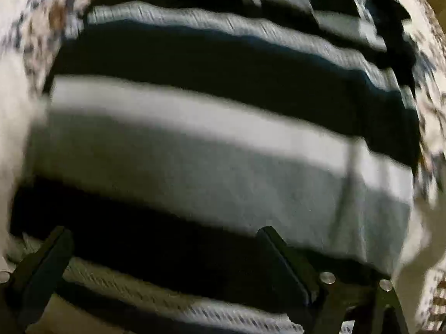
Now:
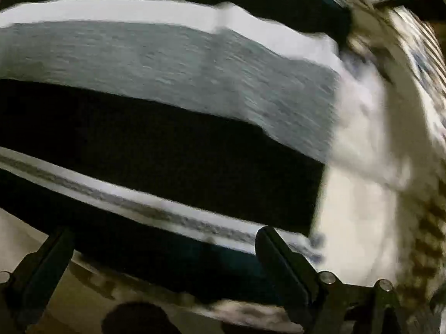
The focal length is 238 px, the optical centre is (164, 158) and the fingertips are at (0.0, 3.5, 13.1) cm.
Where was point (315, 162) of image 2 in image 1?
[386, 271]
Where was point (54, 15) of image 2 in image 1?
[148, 111]
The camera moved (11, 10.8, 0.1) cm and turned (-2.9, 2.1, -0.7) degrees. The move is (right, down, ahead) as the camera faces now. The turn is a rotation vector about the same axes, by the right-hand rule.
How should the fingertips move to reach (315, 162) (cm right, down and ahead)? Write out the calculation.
Same point in image 1: (386, 271)
Lens distortion: too large to triangulate
Depth ≈ 15.1 cm
Right of the camera ≈ 11.2 cm
Down from the camera ≈ 0.3 cm
Offset = (right, down, depth) - fingertips = (11.2, 0.3, 15.1) - (0.0, 3.5, 13.1) = (11.2, -3.2, 2.0) cm
Between the fingers? no
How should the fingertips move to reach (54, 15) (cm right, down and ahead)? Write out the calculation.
Same point in image 1: (148, 111)
Lens distortion: too large to triangulate
Depth ≈ 20.7 cm
Right of the camera ≈ -12.3 cm
Down from the camera ≈ -15.8 cm
Offset = (right, down, depth) - fingertips = (-12.3, -15.8, 20.7) - (0.0, 3.5, 13.1) = (-12.3, -19.3, 7.6) cm
Between the fingers? no
